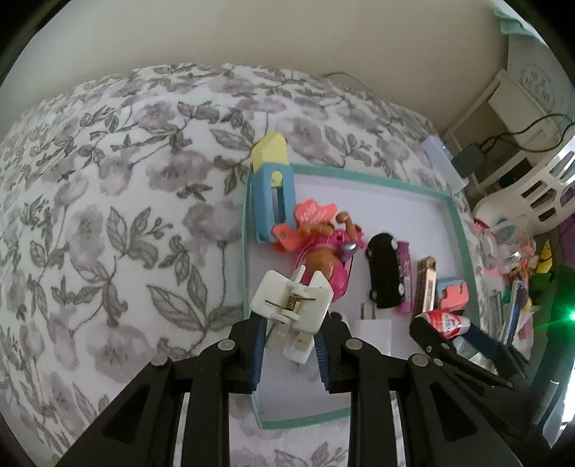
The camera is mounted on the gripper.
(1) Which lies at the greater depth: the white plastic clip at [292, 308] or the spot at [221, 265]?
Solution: the spot at [221, 265]
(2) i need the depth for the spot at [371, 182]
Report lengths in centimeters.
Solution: ~23.6 cm
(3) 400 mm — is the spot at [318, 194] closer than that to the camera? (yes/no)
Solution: yes
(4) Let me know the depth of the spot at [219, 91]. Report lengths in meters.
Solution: ~0.269 m
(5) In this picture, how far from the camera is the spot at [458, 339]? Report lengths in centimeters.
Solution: ~16.7 cm
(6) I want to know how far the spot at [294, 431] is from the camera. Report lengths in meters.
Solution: ~0.150 m
